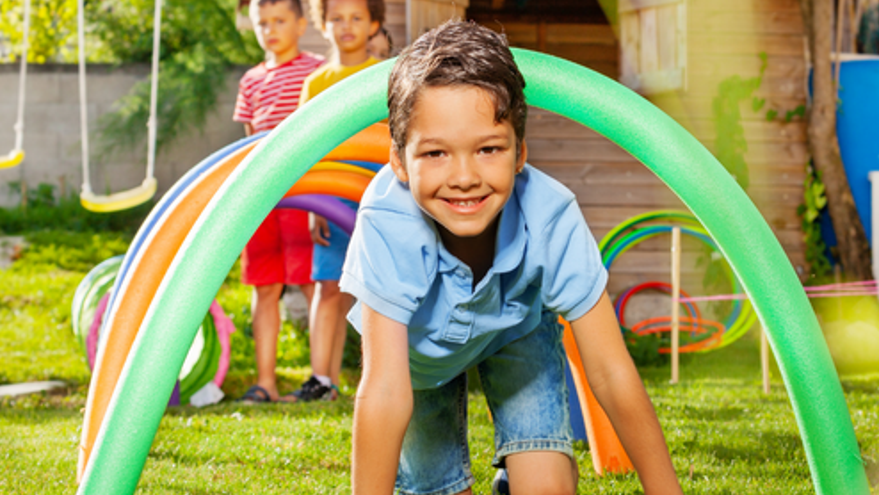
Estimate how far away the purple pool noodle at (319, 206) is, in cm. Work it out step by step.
Edges: (278, 202), (353, 230)
True span ≈ 33.0 cm
Apparent span = sqrt((353 - 278)^2 + (230 - 202)^2) = 80 px
Focal length ≈ 930 px
Depth = focal length * true span / apparent span = 930 * 33.0 / 80 = 383.6 cm
